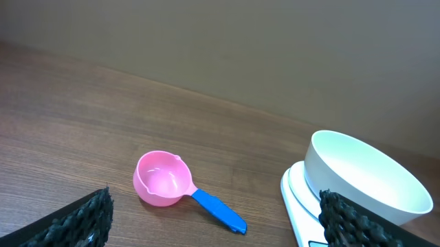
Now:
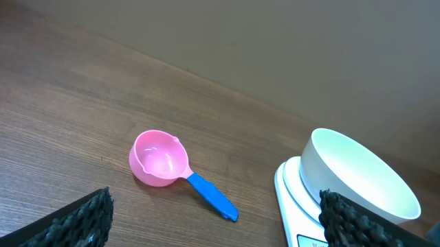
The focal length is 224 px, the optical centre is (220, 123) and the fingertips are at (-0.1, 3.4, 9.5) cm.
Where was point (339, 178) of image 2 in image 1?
[341, 178]
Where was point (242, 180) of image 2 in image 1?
[248, 191]
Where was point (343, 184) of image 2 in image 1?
[346, 183]
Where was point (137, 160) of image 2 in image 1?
[141, 182]
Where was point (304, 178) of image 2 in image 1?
[309, 182]
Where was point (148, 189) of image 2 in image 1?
[155, 210]
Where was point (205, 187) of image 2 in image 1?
[210, 202]
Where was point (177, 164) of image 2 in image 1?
[181, 182]
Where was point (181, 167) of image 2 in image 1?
[185, 184]
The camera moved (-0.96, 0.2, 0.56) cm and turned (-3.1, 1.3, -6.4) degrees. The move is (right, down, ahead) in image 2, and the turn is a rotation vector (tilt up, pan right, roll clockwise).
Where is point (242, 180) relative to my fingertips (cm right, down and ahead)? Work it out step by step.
Match in image 1: (248, 191)
Lens distortion: small
Without the rotation = (248, 191) rotated by (3.1, -1.3, 6.4) degrees = (236, 180)
Shift in x = 236 − 242 = -6 px, too small to triangulate
Depth by eye ≈ 35.4 cm
Right of the camera = (x − centre x) × depth ÷ focal length = (242 − 220) × 35.4 ÷ 224 = 3.5 cm
Down from the camera = (y − centre y) × depth ÷ focal length = (180 − 123) × 35.4 ÷ 224 = 9.0 cm
Offset = (right, down, depth) − fingertips = (3.5, 9.0, 35.4) − (-0.1, 3.4, 9.5) = (3.6, 5.6, 25.9) cm
If I closed now, would that point be between the fingertips? no
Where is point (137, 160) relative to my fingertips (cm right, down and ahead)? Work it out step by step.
Match in image 1: (141, 182)
Lens distortion: small
Without the rotation = (141, 182) rotated by (3.1, -1.3, 6.4) degrees = (131, 160)
Shift in x = 131 − 137 = -6 px, too small to triangulate
Depth by eye ≈ 24.9 cm
Right of the camera = (x − centre x) × depth ÷ focal length = (137 − 220) × 24.9 ÷ 224 = -9.2 cm
Down from the camera = (y − centre y) × depth ÷ focal length = (160 − 123) × 24.9 ÷ 224 = 4.1 cm
Offset = (right, down, depth) − fingertips = (-9.2, 4.1, 24.9) − (-0.1, 3.4, 9.5) = (-9.1, 0.7, 15.4) cm
If I closed now, would that point be between the fingertips? no
